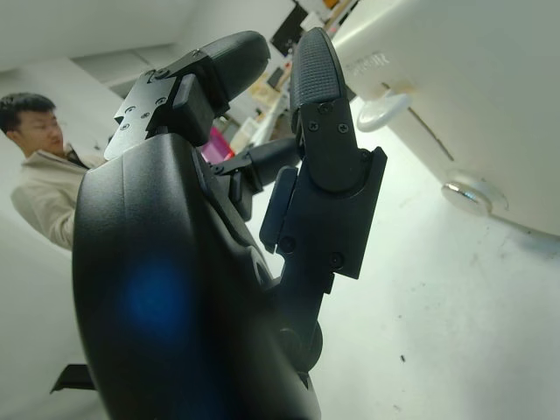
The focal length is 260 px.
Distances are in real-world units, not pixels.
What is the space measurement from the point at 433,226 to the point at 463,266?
0.187 ft

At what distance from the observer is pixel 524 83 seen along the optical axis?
4.27 inches

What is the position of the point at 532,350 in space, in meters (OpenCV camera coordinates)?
(0.167, 0.095, 0.160)

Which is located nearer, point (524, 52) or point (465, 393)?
point (524, 52)

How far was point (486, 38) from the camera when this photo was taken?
0.102 metres

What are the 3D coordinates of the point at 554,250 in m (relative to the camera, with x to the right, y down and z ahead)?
(0.205, 0.035, 0.183)

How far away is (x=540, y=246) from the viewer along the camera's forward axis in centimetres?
19.2

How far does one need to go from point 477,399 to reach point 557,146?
16.4cm

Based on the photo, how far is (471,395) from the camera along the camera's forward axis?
0.559 feet

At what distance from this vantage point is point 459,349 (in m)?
0.192

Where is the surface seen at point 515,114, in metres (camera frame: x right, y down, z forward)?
(0.118, -0.043, 0.124)

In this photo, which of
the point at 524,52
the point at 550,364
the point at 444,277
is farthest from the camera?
the point at 444,277

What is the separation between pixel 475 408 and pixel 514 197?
143 mm

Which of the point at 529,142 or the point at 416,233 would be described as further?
the point at 416,233

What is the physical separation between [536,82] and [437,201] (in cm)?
20.3

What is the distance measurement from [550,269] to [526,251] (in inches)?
0.85

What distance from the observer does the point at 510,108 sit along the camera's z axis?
0.404 ft

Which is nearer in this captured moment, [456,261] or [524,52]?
[524,52]

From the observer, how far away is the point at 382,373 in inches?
8.79

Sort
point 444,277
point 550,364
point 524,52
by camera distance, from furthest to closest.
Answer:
1. point 444,277
2. point 550,364
3. point 524,52

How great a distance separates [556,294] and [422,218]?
0.433 ft

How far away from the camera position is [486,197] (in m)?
0.186

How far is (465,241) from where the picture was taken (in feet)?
0.785
